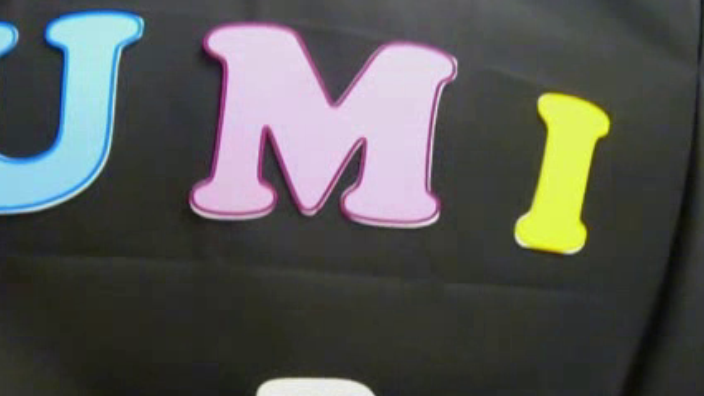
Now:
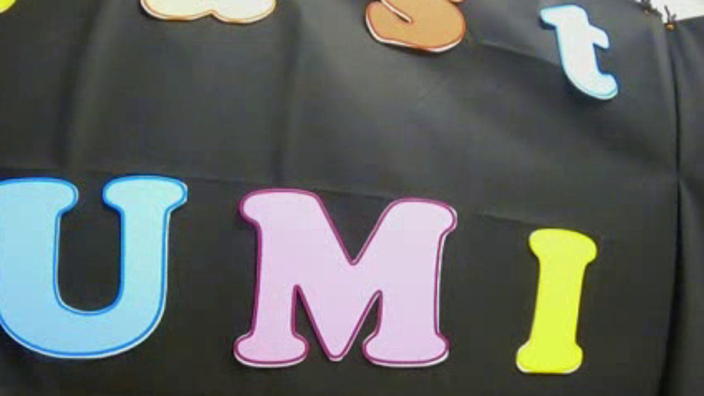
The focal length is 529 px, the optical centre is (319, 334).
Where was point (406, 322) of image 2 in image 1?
[392, 176]
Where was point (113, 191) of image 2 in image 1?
[58, 29]
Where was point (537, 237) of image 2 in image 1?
[546, 101]
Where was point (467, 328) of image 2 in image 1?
[462, 189]
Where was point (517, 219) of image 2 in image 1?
[525, 79]
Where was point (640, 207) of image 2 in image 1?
[658, 92]
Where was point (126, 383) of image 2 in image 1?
[63, 241]
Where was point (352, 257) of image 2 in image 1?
[333, 99]
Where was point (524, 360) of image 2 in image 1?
[523, 232]
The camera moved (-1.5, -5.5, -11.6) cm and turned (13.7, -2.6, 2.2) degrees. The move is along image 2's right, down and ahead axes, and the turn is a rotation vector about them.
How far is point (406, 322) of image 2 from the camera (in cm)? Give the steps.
In image 1: (392, 176)
Lens distortion: too large to triangulate
Depth by eye ≈ 88.8 cm
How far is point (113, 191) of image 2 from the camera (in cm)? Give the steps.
In image 1: (58, 29)
Lens distortion: too large to triangulate
Depth by eye ≈ 76.1 cm
